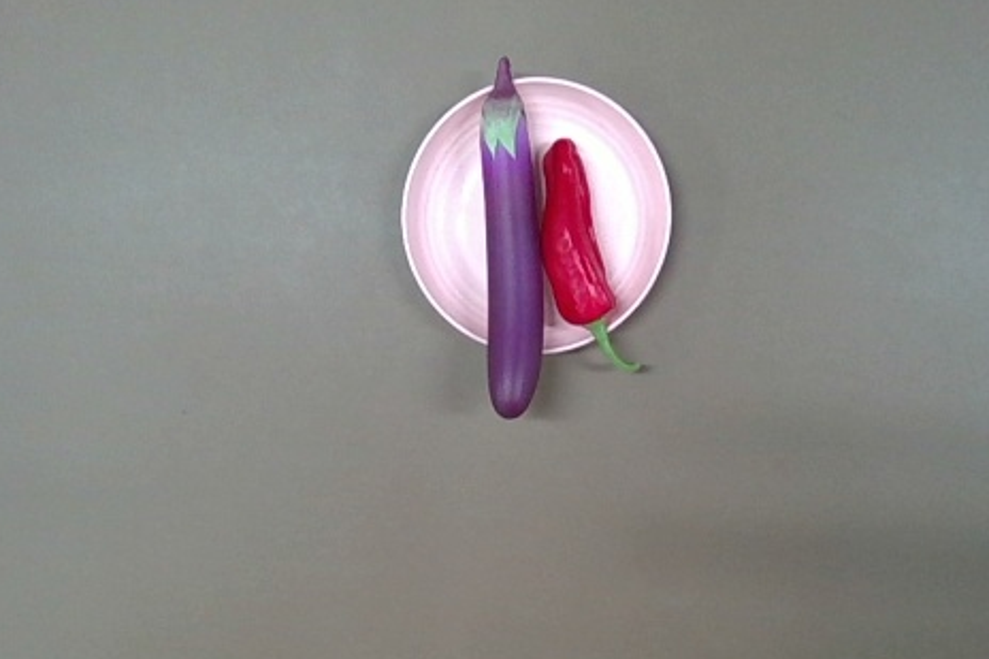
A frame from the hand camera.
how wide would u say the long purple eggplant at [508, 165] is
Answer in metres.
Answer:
I'd put it at 0.037 m.
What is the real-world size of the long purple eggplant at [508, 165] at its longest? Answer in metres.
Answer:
About 0.253 m, I think.
